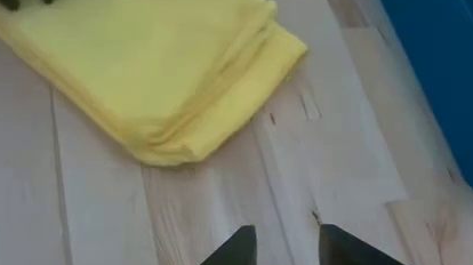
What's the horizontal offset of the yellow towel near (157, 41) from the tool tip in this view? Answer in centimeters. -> 7.1 centimeters left.
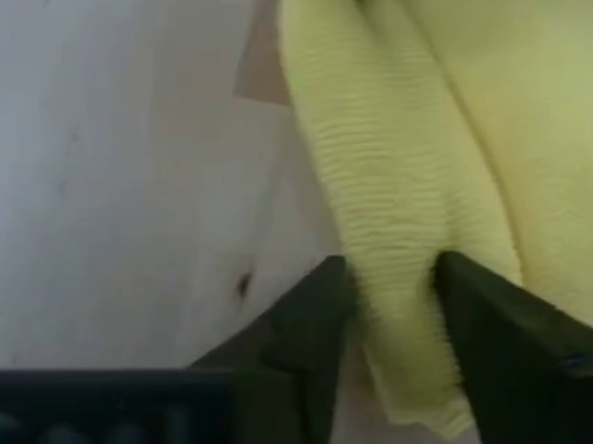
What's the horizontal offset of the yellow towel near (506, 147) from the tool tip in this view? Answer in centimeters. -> 2.9 centimeters right.
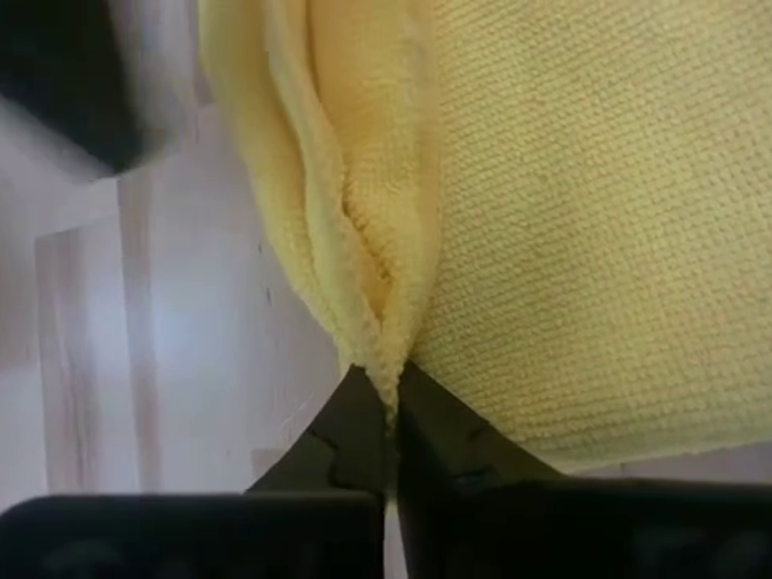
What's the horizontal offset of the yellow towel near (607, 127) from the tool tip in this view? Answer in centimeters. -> 4.5 centimeters right.
